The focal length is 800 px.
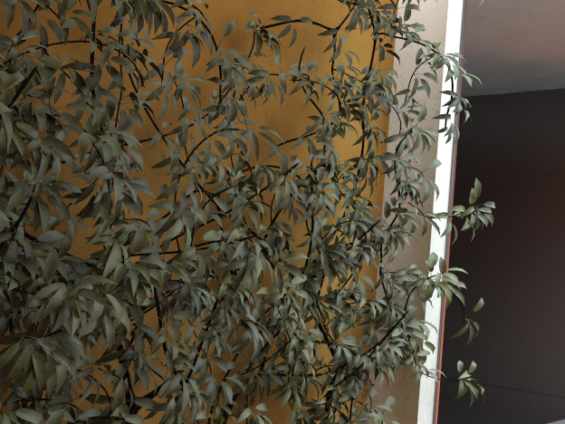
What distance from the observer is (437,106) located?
3238mm

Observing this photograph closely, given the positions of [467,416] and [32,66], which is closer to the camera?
[32,66]

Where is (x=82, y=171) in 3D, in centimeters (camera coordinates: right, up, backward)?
(-49, 10, -202)

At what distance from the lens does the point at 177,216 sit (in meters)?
2.01

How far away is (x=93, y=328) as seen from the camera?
5.68ft

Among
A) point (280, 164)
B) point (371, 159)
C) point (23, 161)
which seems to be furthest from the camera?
point (371, 159)

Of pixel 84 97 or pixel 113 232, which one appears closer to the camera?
pixel 113 232

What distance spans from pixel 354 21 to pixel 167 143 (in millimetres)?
741

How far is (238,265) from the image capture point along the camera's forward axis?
205 cm

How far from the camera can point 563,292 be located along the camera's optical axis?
19.8 feet

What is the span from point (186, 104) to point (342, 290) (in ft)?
2.96

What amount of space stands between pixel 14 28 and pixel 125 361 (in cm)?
91

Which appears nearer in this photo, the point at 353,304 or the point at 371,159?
the point at 371,159

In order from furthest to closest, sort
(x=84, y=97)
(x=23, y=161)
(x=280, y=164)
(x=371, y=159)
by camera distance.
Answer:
1. (x=371, y=159)
2. (x=280, y=164)
3. (x=84, y=97)
4. (x=23, y=161)

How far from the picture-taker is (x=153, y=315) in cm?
249

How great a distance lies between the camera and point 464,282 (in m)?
6.63

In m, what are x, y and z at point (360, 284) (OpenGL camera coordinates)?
(0.28, -0.26, -2.86)

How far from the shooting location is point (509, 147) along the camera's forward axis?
6.49m

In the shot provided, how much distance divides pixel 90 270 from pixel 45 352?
0.22 meters

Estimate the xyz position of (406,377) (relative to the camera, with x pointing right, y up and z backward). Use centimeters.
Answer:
(50, -67, -320)

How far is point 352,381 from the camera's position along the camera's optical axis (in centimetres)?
270

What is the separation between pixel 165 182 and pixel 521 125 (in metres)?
4.58

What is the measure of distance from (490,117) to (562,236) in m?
1.20
